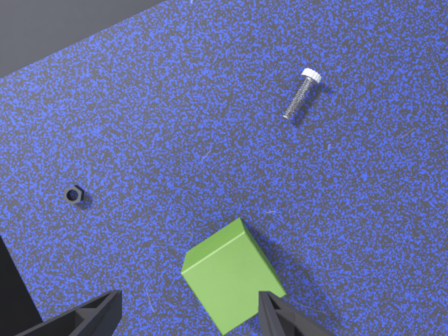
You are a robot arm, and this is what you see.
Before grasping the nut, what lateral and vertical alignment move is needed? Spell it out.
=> Left: ten centimetres and up: one centimetre
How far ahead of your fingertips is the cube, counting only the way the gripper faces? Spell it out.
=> Eleven centimetres
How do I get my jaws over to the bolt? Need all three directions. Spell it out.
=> Right: seven centimetres, up: nine centimetres and forward: fifteen centimetres
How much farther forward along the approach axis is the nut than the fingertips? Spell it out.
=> Fifteen centimetres
